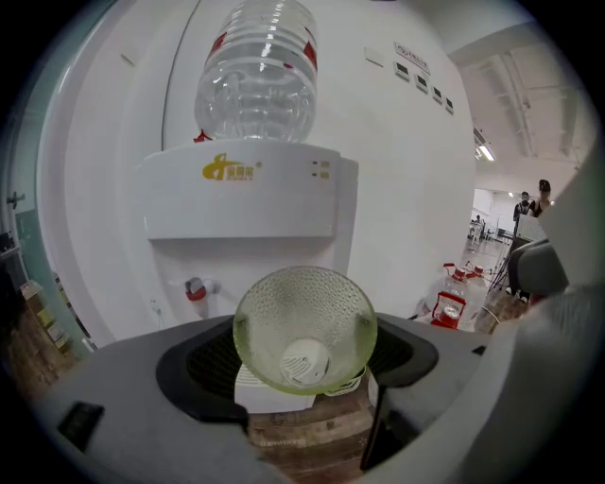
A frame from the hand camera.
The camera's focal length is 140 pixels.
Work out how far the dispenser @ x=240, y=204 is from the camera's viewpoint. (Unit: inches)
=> 6 in.
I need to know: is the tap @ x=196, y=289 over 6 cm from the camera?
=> Yes.
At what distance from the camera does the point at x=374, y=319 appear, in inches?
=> 3 in.
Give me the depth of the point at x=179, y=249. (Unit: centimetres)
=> 16 cm.
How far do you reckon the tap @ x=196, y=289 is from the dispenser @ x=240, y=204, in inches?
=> 5 in.
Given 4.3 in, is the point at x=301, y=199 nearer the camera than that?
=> No.
